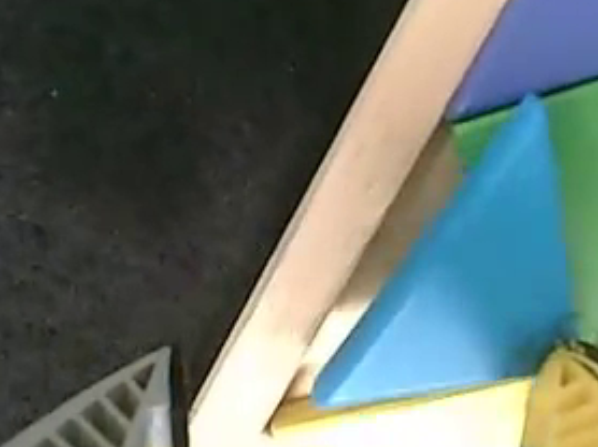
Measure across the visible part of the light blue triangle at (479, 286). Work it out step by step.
Real span ≈ 2.2 cm
Edge pixels: (415, 241), (555, 341)
Span in pixels = √((555 − 415)² + (341 − 241)²) = 172 px
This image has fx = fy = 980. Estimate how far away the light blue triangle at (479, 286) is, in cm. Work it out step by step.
Distance = focal length × real span ÷ span in pixels = 980 × 2.2 ÷ 172 = 12.5 cm
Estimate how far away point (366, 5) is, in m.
0.119
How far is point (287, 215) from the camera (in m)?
0.130
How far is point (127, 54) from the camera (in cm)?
12.2
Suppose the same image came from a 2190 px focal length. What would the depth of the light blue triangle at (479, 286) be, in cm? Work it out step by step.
Distance = focal length × real span ÷ span in pixels = 2190 × 2.2 ÷ 172 = 28.0 cm
